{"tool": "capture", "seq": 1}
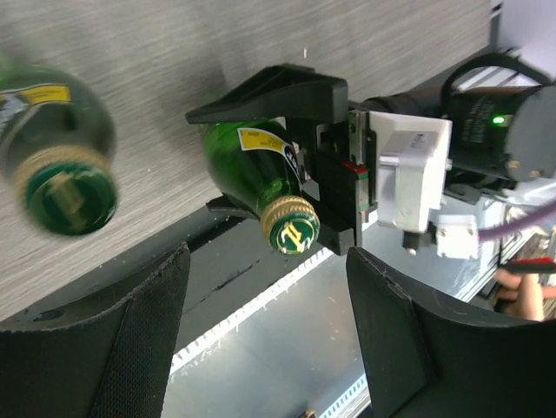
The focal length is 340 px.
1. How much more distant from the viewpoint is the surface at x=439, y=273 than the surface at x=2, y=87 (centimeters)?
58.0 cm
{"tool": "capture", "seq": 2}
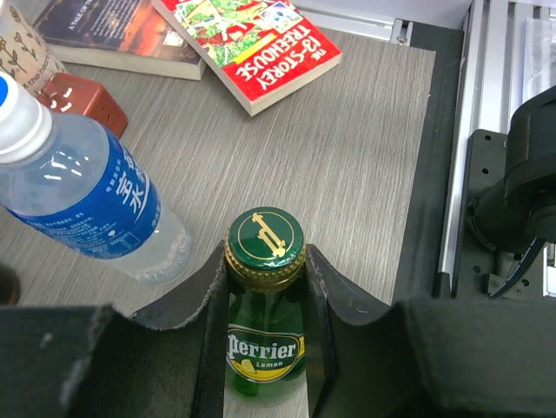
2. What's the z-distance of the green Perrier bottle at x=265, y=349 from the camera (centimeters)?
14.9 cm
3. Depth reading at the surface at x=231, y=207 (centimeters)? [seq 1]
27.2 cm
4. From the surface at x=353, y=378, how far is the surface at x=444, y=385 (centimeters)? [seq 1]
65.0 cm
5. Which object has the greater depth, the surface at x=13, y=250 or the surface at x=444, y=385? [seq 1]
the surface at x=13, y=250
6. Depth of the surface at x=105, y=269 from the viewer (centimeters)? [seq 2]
30.7 cm
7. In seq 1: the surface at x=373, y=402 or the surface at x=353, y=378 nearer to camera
the surface at x=373, y=402
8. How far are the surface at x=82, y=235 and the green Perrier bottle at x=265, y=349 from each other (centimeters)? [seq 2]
11.0 cm
